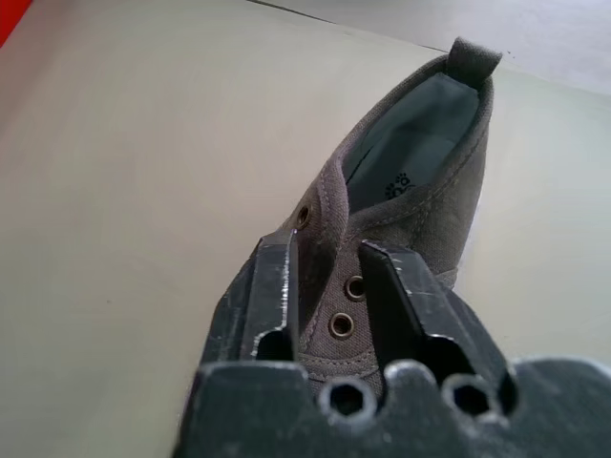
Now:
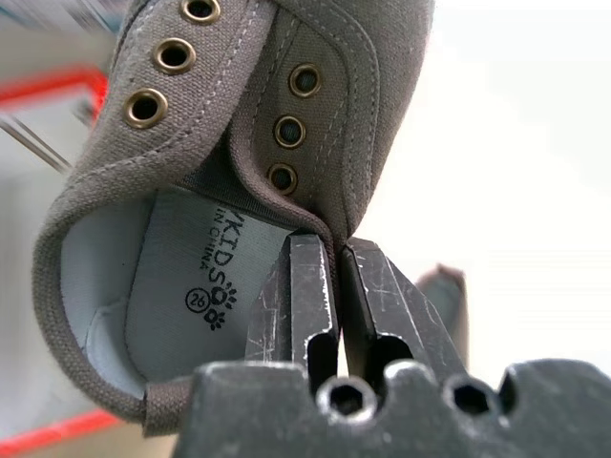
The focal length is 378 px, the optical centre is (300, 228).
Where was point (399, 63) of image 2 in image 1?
moved
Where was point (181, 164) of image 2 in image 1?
moved
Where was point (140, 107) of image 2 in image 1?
moved
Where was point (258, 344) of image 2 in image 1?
on the gripper
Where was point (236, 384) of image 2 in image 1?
on the gripper
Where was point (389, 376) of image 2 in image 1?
on the gripper
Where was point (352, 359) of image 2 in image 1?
on the gripper
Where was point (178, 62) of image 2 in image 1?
moved
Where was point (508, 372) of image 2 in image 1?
on the gripper
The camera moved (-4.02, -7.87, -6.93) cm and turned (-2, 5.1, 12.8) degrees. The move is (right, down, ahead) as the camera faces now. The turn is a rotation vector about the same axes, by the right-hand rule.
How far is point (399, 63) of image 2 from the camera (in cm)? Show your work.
Same point in image 1: it moved, so can't triangulate
Depth: about 8.8 cm
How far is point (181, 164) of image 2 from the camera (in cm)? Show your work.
Same point in image 1: it moved, so can't triangulate
Depth: about 7.5 cm
